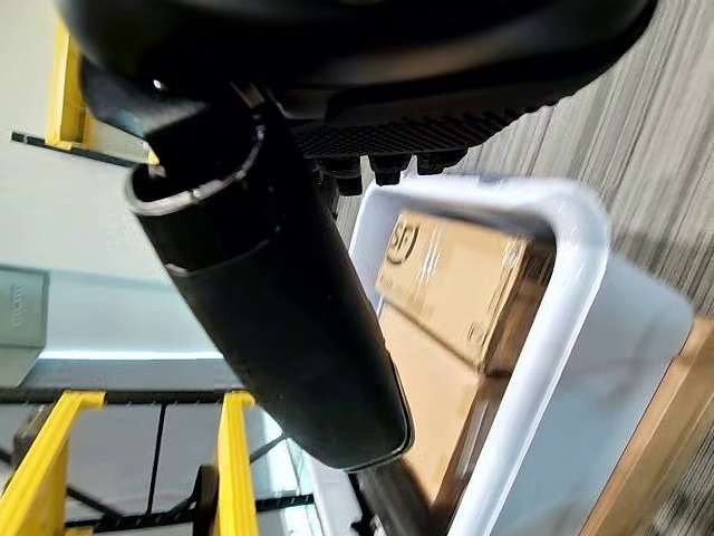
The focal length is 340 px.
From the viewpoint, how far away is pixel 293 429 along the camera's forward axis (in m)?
0.081

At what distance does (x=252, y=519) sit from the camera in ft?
2.397

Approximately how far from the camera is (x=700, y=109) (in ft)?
1.773

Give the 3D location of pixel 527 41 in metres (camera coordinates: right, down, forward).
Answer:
(0.022, -0.030, 0.043)

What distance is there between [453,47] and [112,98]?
0.048 m

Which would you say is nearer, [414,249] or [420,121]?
[420,121]

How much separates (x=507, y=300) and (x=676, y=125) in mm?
532

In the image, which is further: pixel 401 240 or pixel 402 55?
pixel 401 240

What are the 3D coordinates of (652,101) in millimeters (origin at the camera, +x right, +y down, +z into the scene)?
(543, -324, 611)

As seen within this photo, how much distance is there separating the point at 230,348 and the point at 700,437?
0.578 metres

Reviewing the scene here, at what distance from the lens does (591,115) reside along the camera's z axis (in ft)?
2.345

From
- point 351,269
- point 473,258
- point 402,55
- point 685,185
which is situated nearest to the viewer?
point 402,55

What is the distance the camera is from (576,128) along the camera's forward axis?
2.435 ft

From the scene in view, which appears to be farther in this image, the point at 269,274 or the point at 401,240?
the point at 401,240

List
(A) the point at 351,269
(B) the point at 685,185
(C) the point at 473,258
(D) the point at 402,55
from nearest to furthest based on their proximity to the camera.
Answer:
(D) the point at 402,55 < (A) the point at 351,269 < (C) the point at 473,258 < (B) the point at 685,185

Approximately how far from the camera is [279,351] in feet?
0.224

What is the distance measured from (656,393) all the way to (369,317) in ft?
1.487

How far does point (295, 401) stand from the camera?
0.248 feet

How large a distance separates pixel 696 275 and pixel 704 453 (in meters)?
0.264

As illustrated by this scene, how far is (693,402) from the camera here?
37.4cm

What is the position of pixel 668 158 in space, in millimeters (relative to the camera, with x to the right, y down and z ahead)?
(538, -206, 574)

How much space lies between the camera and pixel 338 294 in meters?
0.070

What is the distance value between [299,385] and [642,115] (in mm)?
842
